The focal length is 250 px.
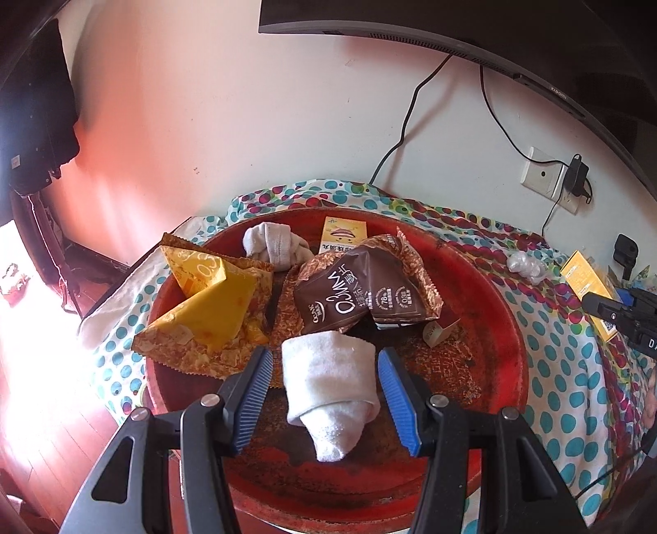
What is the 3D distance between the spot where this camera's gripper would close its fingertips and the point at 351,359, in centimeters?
2.1

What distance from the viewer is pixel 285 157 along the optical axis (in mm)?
476

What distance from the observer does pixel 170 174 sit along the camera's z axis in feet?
1.868

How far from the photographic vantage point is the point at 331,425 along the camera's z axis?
0.367 ft

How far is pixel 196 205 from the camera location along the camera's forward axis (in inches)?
24.24

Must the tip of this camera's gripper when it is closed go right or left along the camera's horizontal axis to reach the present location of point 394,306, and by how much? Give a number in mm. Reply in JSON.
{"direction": "right", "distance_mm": 46}

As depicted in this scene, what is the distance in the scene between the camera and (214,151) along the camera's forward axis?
50.0cm

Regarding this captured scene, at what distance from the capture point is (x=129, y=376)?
283 mm

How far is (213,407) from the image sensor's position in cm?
6.9

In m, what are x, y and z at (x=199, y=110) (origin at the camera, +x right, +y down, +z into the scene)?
(-0.291, -0.405, 0.435)

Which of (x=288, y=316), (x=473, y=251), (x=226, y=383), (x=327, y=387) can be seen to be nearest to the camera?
(x=226, y=383)

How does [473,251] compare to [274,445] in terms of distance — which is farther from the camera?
[473,251]

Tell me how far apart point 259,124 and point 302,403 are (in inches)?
20.47

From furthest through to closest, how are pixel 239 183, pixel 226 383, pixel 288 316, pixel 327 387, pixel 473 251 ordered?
pixel 239 183
pixel 473 251
pixel 288 316
pixel 327 387
pixel 226 383

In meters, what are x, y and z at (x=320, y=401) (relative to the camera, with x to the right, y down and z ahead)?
(-0.002, 0.060, 0.119)

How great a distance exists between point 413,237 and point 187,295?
0.259m

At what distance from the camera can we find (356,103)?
37.1 centimetres

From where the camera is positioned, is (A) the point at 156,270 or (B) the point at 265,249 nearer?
(B) the point at 265,249

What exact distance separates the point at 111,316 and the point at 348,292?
1.512 ft

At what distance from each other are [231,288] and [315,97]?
419mm

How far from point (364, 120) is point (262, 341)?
41.8 centimetres

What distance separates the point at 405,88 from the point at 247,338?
45.5cm

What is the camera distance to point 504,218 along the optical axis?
413 millimetres

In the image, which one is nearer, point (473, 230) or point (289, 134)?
point (473, 230)

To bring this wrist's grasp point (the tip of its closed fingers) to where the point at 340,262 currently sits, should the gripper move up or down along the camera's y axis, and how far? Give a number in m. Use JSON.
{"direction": "up", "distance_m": 0.050}

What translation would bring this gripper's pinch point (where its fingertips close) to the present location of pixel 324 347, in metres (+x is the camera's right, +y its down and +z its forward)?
(0.000, 0.003, 0.015)

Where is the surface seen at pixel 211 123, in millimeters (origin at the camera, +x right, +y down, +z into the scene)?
(-259, -368, 454)
